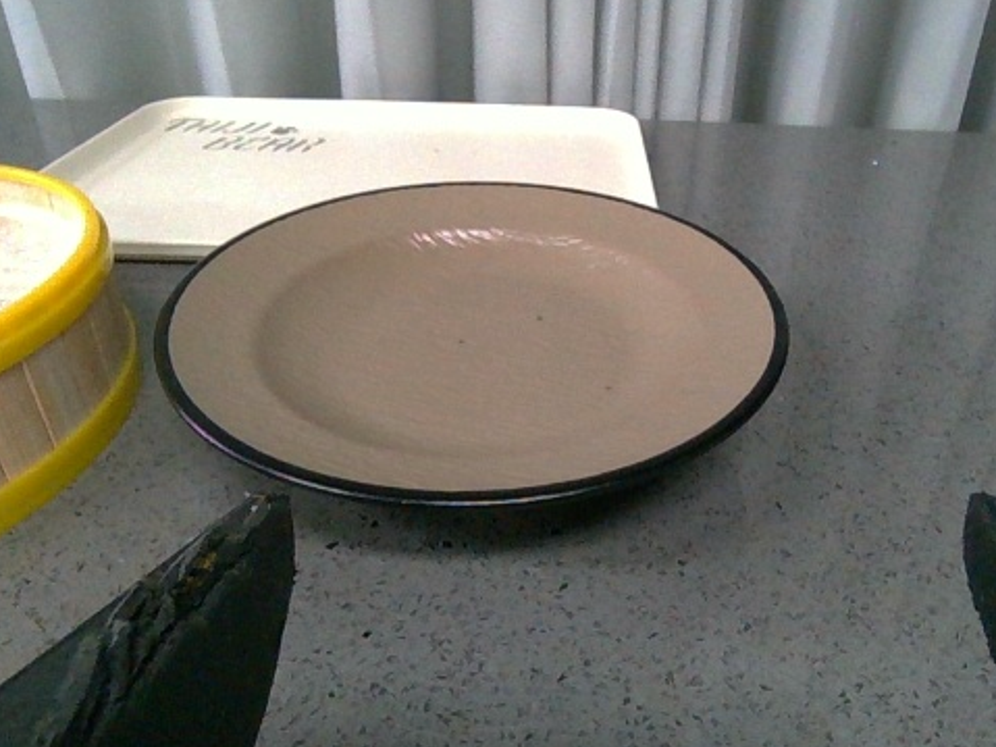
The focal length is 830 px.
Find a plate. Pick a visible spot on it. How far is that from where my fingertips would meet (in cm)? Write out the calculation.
Where the fingertips would meet: at (608, 516), depth ≈ 10.0 cm
Plate: at (466, 342), depth ≈ 33.4 cm
Forward = object depth − fingertip depth = 33.4 − 10.0 = 23.4 cm
Right of the fingertips ≈ -3.9 cm
Down from the fingertips ≈ -1.8 cm
Distance = √(forward² + right² + down²) = √(23.4² + (-3.9)² + (-1.8)²) = 23.8 cm
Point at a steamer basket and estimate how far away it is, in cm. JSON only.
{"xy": [9, 373], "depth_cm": 25.2}
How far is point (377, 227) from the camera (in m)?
0.37
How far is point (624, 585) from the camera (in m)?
0.25
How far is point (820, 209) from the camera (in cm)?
52.6
